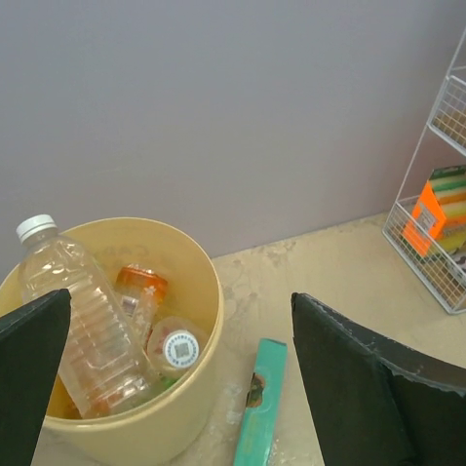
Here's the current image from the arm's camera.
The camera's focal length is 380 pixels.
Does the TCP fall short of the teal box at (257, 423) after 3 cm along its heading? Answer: Yes.
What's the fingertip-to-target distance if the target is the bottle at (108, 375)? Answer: Approximately 25.1 cm.
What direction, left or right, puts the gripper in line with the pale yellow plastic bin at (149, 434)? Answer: Left.
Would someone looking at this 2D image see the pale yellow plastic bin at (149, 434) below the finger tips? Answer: Yes.
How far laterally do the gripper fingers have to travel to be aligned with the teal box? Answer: Right: 8.1 cm.
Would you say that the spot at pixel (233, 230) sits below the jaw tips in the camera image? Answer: No.
